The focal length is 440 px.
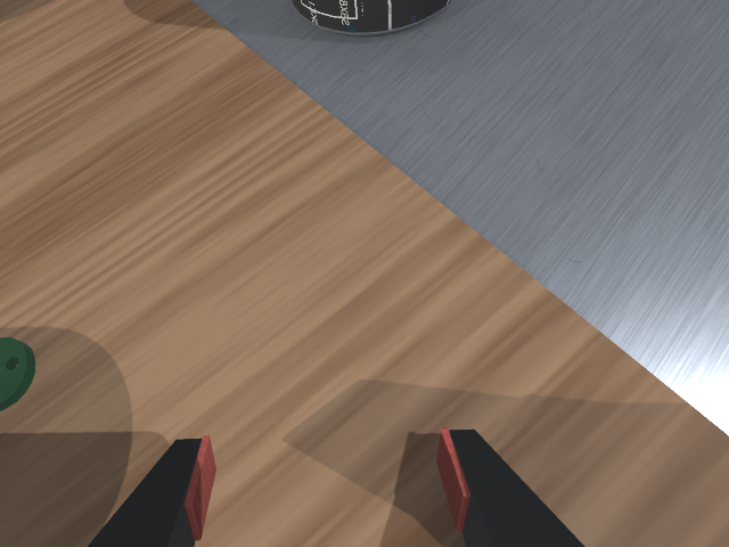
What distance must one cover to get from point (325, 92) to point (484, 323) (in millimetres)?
103

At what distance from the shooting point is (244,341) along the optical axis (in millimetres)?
122

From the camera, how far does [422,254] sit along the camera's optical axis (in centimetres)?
13.1

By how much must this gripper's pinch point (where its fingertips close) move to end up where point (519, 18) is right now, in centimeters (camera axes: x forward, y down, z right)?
(7.5, -13.6, 6.7)

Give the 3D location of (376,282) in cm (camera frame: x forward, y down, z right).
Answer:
(12.7, 0.2, 0.3)

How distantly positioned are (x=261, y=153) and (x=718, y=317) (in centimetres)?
13.8

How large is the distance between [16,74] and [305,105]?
5.49 inches

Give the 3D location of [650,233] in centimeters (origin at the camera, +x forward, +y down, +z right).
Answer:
(13.0, -1.1, 7.8)

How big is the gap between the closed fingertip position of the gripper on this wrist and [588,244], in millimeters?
90

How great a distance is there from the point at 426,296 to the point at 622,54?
0.115 m

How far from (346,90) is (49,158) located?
0.117 m

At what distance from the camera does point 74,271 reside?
136 millimetres

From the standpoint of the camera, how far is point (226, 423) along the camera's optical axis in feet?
0.367

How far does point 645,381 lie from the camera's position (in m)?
0.111

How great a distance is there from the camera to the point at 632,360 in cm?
11.4

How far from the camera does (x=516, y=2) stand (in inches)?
7.06

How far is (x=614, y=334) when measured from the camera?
0.118 meters

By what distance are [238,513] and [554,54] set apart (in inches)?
6.96

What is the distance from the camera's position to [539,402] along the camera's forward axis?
0.362ft

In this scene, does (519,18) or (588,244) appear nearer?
(588,244)

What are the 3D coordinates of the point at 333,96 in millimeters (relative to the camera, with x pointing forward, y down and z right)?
(164, -66, -12)
